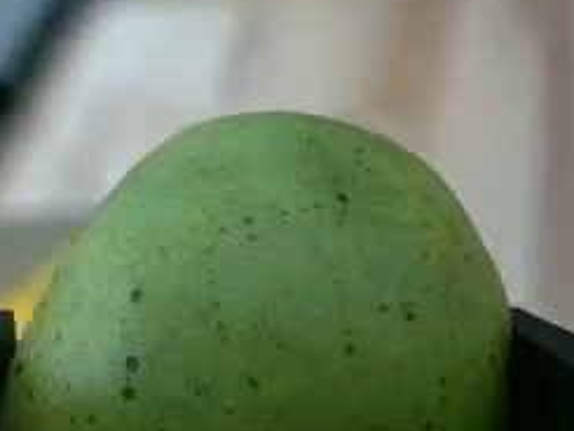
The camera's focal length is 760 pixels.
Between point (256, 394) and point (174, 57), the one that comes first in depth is point (256, 394).
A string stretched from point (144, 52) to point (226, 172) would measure 16.9 inches.
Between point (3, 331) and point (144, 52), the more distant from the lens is point (144, 52).
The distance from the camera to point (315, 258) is 3.2 inches.
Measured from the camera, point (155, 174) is 3.6 inches away.
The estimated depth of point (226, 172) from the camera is 3.5 inches.
